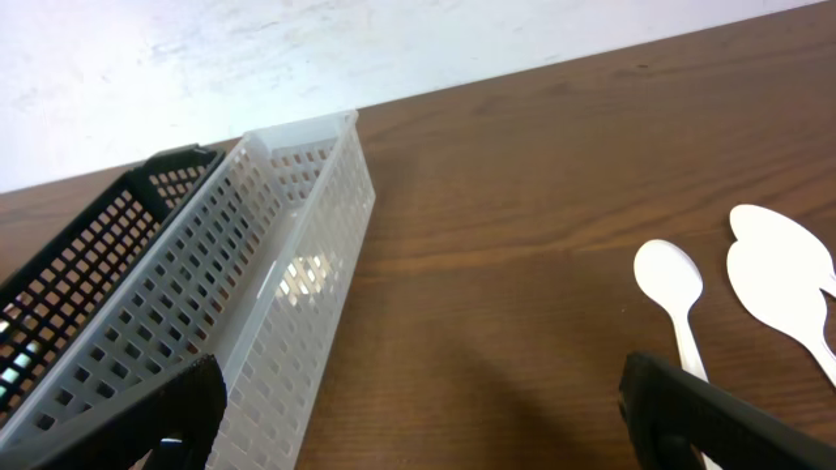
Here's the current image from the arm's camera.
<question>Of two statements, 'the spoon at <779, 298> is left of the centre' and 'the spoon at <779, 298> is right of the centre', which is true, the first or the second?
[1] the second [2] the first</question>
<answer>[1] the second</answer>
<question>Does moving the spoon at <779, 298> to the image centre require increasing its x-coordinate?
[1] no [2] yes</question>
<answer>[1] no</answer>
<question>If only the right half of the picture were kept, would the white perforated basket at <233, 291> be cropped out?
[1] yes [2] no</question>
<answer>[1] yes</answer>
